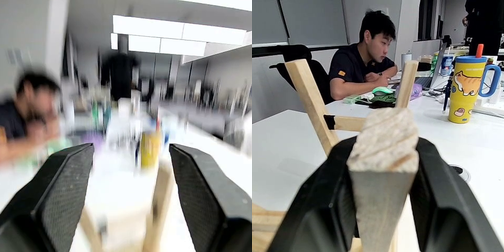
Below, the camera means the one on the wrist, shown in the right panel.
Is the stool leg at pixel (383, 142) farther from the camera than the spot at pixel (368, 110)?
No.
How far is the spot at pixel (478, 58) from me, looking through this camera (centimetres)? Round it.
Close to 46 centimetres.
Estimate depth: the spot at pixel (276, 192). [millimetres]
330 millimetres or so.
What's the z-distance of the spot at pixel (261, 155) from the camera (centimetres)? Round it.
About 45 centimetres.
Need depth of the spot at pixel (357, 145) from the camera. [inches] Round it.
Roughly 3 inches from the viewpoint.
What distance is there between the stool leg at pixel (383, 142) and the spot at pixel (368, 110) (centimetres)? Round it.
approx 67 centimetres
